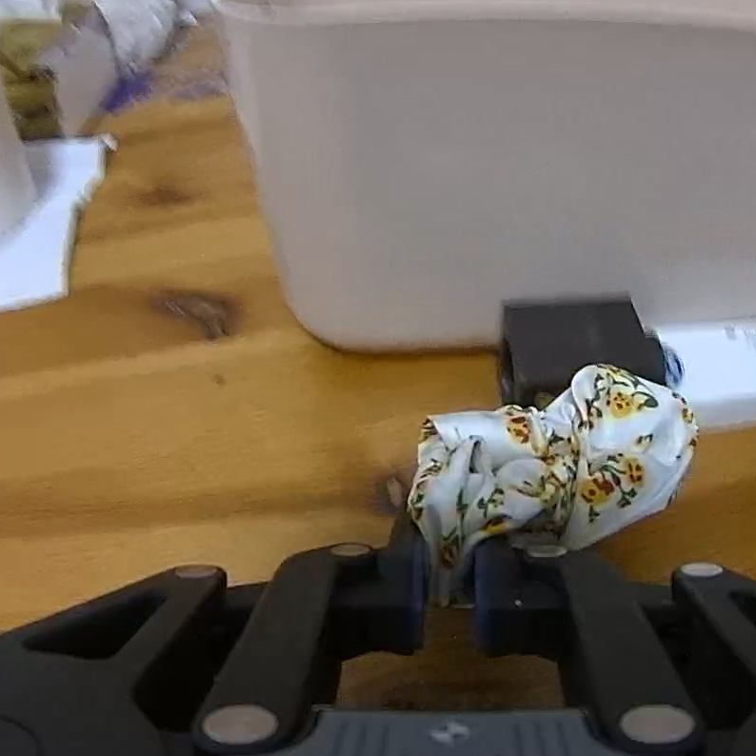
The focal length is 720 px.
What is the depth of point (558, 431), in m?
0.15
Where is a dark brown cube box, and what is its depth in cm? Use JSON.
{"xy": [577, 347], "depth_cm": 19.9}
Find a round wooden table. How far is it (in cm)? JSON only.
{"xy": [67, 413], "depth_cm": 21.8}
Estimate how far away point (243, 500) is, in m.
0.20
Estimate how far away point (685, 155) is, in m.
0.18
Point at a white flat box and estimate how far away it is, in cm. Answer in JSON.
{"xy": [745, 369], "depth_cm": 21.7}
